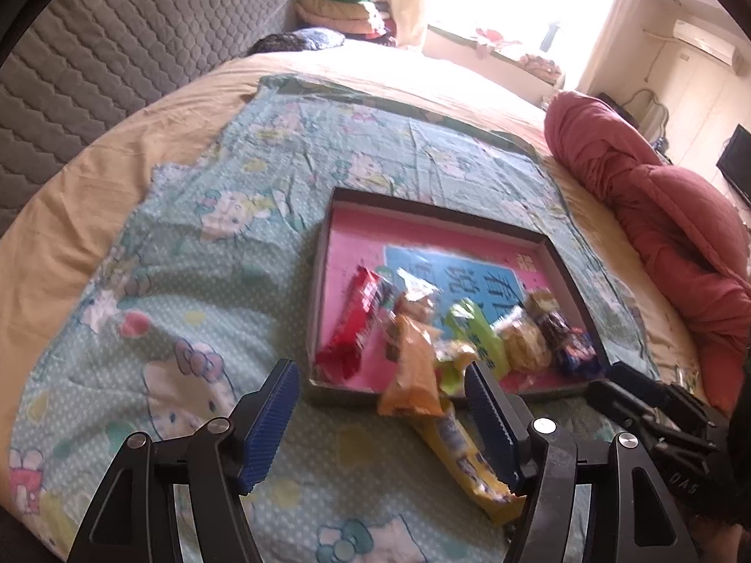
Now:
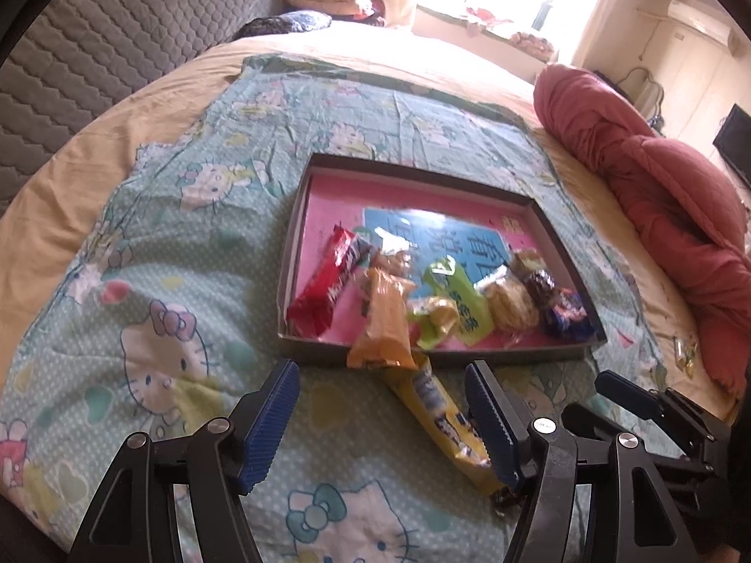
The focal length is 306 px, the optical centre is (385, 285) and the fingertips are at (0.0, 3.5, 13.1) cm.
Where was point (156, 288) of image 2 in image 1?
[178, 323]
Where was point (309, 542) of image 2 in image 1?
out of view
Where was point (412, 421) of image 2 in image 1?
[434, 461]
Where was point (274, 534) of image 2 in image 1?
out of view
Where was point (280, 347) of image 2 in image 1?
[311, 393]
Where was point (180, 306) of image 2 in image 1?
[205, 345]
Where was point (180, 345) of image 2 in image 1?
[207, 386]
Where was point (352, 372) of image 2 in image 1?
[380, 417]
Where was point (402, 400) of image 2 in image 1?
[426, 442]
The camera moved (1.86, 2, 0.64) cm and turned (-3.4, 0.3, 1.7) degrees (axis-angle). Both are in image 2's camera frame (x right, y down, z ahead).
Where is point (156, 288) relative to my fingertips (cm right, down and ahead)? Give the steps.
Same point in image 1: (178, 323)
Lens distortion: too large to triangulate
Estimated depth ~ 19.1 cm
Right of the camera ~ -17.9 cm
Down from the camera ~ 0.2 cm
Offset = (right, down, depth) - fingertips = (-17.9, 0.2, 19.1) - (0.0, 3.5, 13.1) = (-17.9, -3.3, 6.0) cm
Between the fingers? no
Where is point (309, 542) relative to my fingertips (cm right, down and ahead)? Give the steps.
Same point in image 1: out of view, so can't triangulate
Estimated depth ~ 12.3 cm
Right of the camera ~ -4.3 cm
Down from the camera ~ 14.5 cm
Offset = (right, down, depth) - fingertips = (-4.3, 14.5, 12.3) - (0.0, 3.5, 13.1) = (-4.3, 11.0, -0.8) cm
Between the fingers? no
